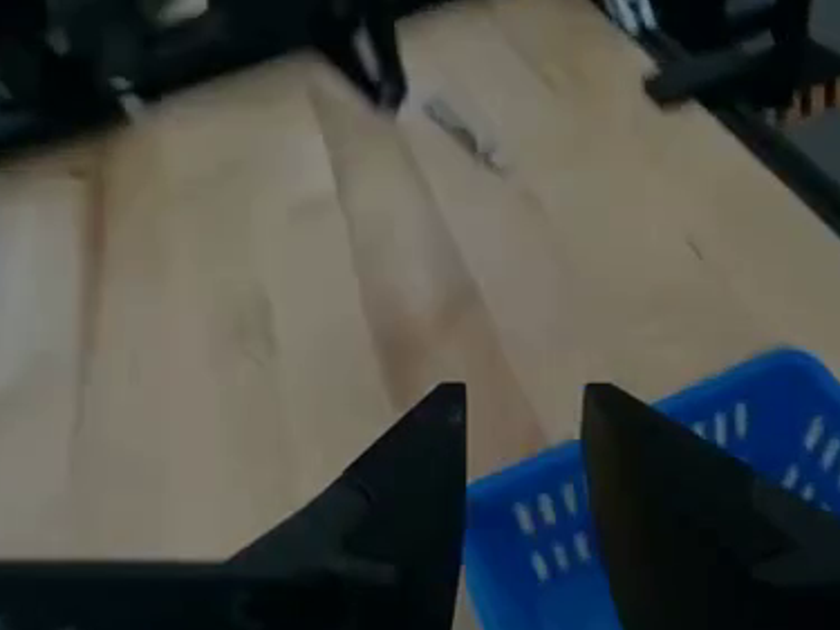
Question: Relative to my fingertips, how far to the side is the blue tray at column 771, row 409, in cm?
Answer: 7.7 to the right

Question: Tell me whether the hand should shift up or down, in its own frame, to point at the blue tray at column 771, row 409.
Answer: down

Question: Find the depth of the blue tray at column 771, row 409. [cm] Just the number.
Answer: 21.0

